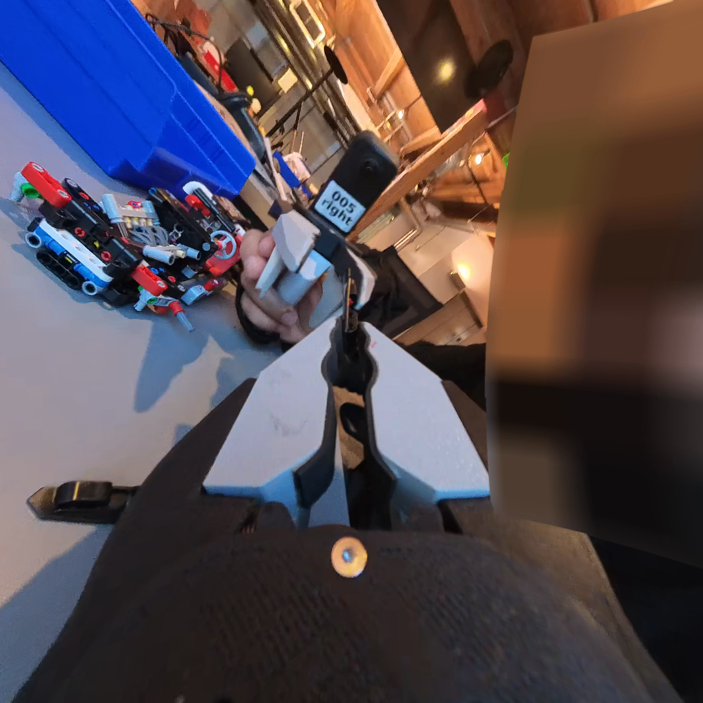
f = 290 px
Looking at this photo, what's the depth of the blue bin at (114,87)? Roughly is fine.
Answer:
24 centimetres
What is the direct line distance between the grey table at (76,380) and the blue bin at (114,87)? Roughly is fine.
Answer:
26 centimetres
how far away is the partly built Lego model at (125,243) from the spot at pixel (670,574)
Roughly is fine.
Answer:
41 centimetres
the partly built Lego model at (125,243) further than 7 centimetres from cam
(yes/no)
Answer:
yes
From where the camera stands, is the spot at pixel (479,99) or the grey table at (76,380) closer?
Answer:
the grey table at (76,380)
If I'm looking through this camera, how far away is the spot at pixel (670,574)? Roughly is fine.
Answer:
20 centimetres
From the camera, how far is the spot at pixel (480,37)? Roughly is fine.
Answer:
300 centimetres
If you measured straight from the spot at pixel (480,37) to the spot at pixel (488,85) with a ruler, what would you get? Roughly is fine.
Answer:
46 centimetres
